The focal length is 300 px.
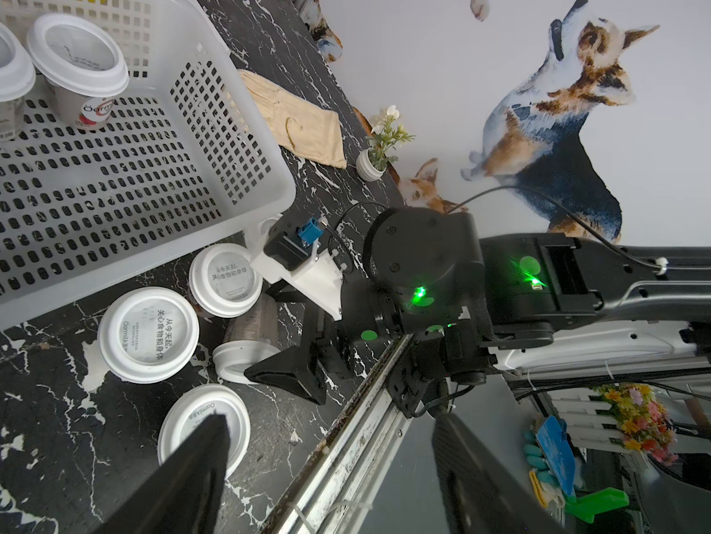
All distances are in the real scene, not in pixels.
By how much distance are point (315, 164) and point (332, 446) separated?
0.428 meters

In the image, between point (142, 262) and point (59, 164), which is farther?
point (59, 164)

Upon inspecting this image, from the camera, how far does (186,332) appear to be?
0.246m

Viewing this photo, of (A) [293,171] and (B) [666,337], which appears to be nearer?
(B) [666,337]

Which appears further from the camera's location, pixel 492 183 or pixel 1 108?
pixel 492 183

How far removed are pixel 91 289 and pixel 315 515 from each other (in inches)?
12.97

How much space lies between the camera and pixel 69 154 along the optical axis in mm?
279

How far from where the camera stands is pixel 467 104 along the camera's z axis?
0.638m

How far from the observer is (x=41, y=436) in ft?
0.712

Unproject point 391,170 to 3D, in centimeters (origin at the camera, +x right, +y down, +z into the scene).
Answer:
(8.9, -23.1, 76.7)

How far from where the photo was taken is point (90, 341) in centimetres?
25.4

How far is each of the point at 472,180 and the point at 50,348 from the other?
0.734 metres

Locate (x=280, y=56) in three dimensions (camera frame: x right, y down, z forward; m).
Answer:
(-0.152, -0.392, 0.576)

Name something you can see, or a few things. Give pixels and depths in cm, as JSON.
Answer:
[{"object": "white slotted basket", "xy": [240, 152], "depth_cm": 35.5}]

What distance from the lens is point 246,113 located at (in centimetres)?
33.9

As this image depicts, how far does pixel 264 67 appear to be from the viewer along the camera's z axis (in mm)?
534

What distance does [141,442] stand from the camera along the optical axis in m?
0.259

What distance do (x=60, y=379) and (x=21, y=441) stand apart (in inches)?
1.69
